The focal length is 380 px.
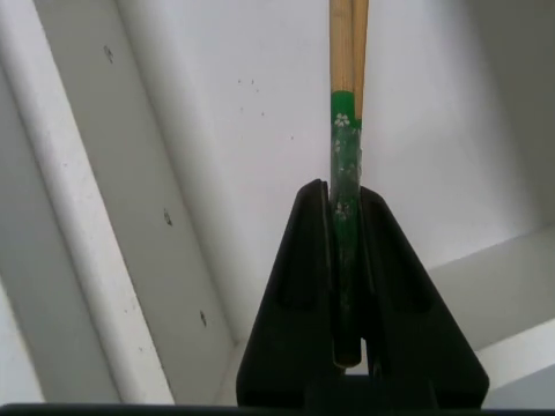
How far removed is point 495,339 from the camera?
156 mm

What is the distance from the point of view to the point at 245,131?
29.2 centimetres

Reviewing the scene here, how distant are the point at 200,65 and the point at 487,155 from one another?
0.781 ft

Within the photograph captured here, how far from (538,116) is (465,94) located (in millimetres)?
63

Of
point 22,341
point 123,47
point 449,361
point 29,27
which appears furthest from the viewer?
point 123,47

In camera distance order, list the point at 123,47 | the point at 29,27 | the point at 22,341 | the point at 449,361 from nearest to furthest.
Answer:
1. the point at 449,361
2. the point at 22,341
3. the point at 29,27
4. the point at 123,47

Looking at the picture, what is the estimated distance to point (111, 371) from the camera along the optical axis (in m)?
0.145

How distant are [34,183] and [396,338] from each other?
134 millimetres

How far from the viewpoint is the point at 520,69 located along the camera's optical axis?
0.293 metres

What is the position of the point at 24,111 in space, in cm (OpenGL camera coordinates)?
(-9.4, 3.6, -15.0)

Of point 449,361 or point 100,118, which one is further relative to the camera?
point 100,118

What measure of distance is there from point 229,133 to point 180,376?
17.9 centimetres

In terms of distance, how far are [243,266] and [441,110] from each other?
200mm

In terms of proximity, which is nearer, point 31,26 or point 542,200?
point 31,26

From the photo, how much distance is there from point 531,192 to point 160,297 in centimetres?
29.1

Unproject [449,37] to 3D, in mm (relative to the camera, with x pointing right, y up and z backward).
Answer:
(140, 140, -298)

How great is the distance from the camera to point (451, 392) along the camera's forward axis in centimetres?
6.4

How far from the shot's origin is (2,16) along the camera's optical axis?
153 millimetres

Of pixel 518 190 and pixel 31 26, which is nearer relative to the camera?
pixel 31 26

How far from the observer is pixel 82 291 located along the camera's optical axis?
0.145m

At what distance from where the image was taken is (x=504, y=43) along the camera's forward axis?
294 mm

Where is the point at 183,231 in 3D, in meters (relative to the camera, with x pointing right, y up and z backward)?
(-0.062, -0.016, -0.258)

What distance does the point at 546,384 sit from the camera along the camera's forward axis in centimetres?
25.8
